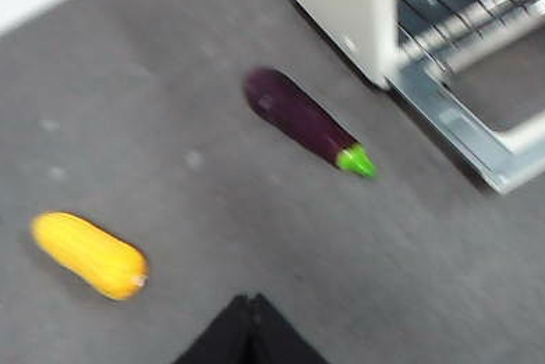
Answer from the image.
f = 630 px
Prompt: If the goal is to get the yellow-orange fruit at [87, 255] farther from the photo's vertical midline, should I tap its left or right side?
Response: right

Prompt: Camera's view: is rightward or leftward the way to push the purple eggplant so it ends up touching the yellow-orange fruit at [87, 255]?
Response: leftward

